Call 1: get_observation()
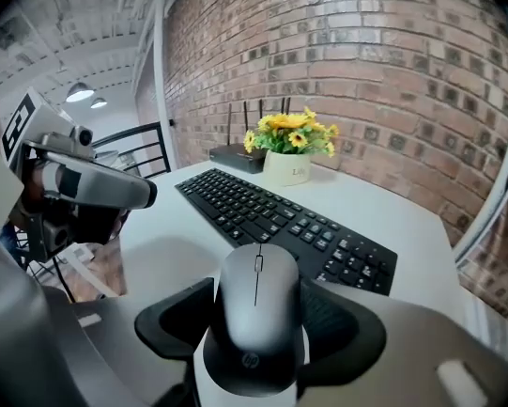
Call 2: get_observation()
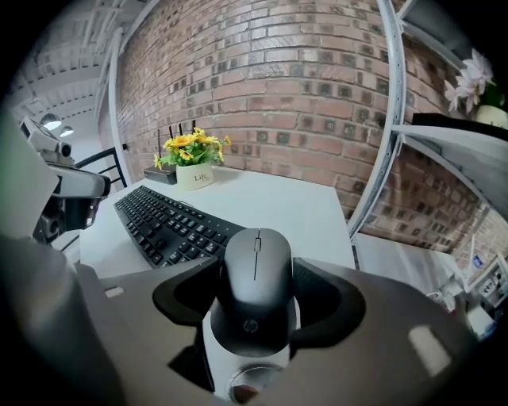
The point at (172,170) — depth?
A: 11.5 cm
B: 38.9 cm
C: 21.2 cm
B
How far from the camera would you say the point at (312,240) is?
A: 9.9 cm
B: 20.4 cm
B
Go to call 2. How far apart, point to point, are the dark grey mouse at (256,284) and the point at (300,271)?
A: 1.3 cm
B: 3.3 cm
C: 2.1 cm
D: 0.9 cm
B
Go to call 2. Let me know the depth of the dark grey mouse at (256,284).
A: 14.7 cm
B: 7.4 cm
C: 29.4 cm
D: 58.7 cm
B
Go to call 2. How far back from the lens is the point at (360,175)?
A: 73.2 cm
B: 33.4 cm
B
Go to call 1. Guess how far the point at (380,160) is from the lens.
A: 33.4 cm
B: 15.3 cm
A
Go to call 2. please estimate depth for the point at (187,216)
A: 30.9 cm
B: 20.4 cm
B
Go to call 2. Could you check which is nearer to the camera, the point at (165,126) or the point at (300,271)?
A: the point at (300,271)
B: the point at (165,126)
A
